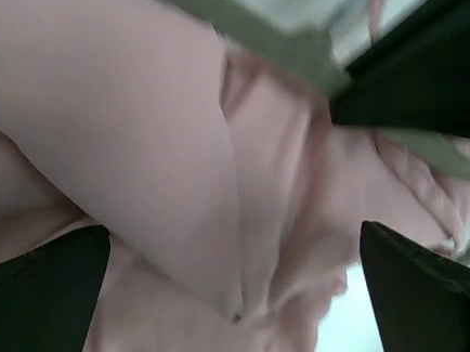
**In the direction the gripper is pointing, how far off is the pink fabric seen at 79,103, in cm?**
1.6

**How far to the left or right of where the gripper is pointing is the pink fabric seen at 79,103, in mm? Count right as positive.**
-44

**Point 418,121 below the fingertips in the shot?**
no

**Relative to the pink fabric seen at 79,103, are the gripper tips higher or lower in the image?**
lower

